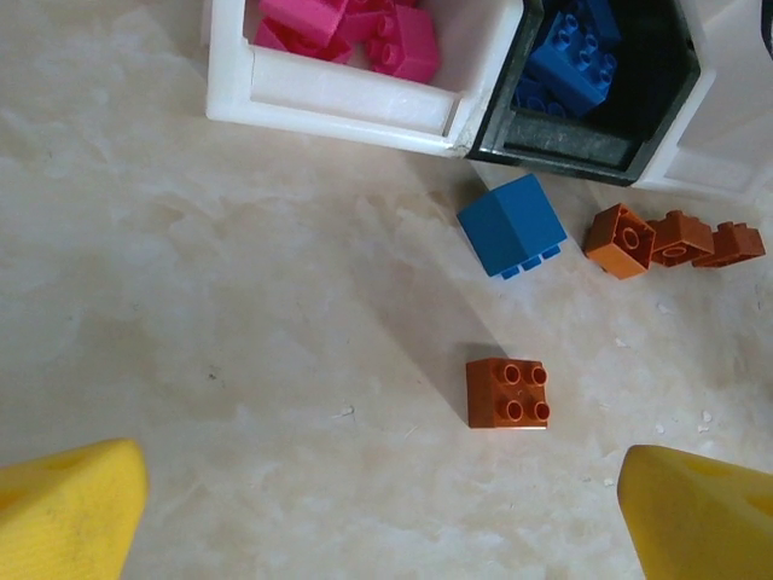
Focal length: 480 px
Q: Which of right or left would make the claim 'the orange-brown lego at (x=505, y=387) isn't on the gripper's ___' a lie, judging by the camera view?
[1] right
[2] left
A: [1]
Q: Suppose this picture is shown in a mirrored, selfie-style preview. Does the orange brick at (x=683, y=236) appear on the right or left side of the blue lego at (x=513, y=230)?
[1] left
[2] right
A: [1]
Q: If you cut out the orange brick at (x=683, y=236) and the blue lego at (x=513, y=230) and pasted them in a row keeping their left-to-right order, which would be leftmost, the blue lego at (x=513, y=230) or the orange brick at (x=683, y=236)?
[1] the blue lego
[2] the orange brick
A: [1]
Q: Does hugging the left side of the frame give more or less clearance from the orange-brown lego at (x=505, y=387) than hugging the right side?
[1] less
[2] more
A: [2]
